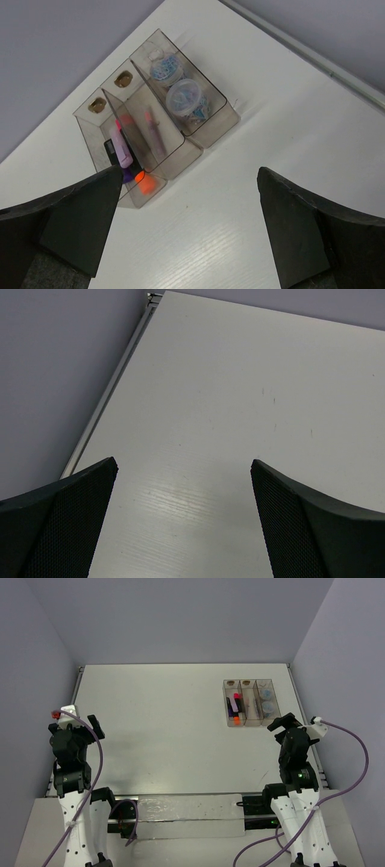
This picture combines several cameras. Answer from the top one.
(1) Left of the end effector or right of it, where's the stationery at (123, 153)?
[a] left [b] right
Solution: a
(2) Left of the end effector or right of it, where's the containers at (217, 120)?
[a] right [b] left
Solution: a
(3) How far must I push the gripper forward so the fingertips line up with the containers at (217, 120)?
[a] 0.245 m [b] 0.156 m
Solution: b
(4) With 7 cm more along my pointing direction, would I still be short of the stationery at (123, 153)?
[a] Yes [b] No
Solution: a
